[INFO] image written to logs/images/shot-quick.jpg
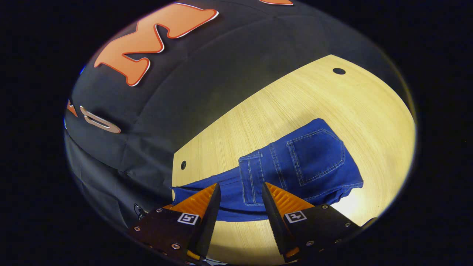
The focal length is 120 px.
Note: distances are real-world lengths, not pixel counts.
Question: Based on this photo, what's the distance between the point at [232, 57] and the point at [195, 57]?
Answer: 115 mm

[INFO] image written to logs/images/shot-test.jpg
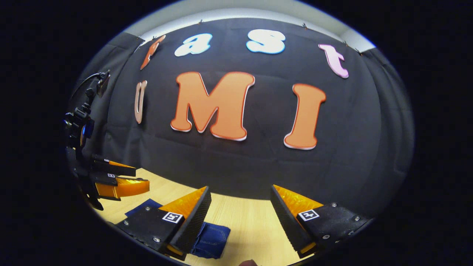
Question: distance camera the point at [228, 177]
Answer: 561 mm

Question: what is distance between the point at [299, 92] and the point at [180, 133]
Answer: 585 mm

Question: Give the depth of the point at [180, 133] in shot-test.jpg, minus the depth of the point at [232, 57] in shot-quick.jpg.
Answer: 224 mm

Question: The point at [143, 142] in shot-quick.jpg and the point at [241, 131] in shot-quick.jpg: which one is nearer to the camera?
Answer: The point at [241, 131] in shot-quick.jpg

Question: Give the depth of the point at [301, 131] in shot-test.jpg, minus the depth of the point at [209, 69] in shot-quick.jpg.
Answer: 152 mm

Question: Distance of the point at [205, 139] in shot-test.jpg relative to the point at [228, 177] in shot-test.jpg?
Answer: 246 mm

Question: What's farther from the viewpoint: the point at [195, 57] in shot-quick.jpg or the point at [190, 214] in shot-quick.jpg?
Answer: The point at [195, 57] in shot-quick.jpg

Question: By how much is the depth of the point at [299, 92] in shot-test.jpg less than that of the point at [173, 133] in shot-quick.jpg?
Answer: 113 mm

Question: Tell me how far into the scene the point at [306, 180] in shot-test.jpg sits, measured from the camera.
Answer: 528 mm

